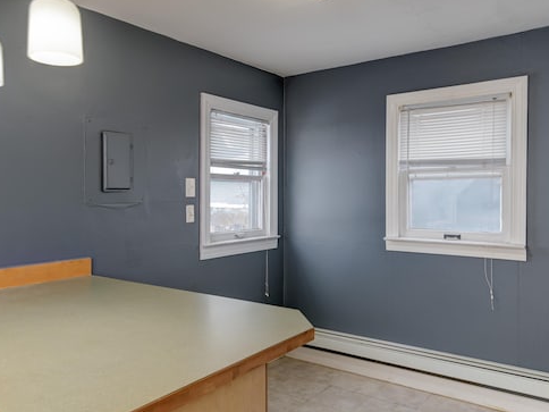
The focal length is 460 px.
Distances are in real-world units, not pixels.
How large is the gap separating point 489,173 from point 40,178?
9.12 ft

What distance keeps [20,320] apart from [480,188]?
2.87m

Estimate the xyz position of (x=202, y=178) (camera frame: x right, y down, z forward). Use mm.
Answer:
(-509, -192, 3217)

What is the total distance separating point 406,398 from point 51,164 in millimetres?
2554

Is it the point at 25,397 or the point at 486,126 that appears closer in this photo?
the point at 25,397

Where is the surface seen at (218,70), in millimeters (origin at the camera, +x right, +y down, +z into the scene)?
(-416, -997, 3363)

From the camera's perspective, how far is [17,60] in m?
2.15

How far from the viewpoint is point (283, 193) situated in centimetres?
408

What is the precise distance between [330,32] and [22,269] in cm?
224

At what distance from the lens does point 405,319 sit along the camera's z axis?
3467mm

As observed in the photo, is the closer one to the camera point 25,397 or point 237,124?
point 25,397

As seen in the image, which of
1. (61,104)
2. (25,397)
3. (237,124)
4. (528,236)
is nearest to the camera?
(25,397)

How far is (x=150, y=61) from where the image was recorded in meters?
2.85

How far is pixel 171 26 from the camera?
2792 mm

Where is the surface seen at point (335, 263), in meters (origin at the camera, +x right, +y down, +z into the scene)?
(0.50, 0.48, 3.81)

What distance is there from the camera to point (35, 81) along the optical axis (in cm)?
224

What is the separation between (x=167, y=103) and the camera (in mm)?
2959

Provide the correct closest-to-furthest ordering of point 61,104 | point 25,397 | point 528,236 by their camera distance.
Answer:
point 25,397 → point 61,104 → point 528,236

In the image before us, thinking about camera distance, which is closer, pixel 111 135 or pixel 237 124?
pixel 111 135

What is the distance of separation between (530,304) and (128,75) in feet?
9.49

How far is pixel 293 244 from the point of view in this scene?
4.06 metres

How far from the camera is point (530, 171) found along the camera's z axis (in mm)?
2982

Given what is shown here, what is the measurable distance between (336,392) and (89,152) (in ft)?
7.14
